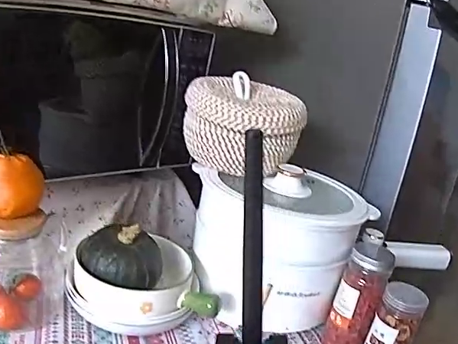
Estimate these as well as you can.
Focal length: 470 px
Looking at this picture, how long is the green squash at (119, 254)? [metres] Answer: 0.106 metres
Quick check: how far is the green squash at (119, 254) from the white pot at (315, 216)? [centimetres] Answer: 23.3 centimetres
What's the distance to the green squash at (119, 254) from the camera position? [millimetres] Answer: 532 millimetres
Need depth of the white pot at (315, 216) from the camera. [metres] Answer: 0.552 metres
